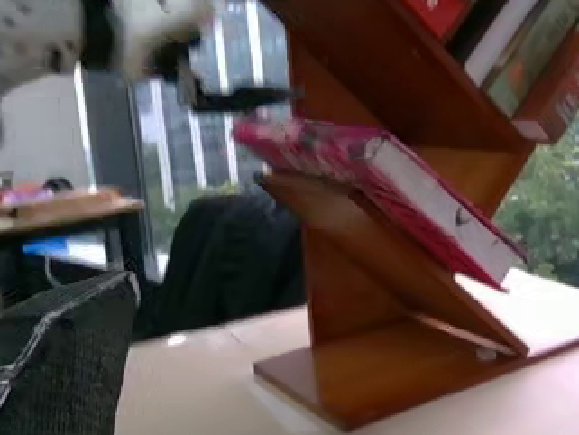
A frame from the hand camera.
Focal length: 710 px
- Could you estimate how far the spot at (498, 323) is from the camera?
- 0.564 metres from the camera.
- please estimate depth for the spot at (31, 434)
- Looks like 0.070 metres.
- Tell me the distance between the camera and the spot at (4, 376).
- It's 0.069 metres away.
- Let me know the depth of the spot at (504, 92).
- That's 0.525 metres.
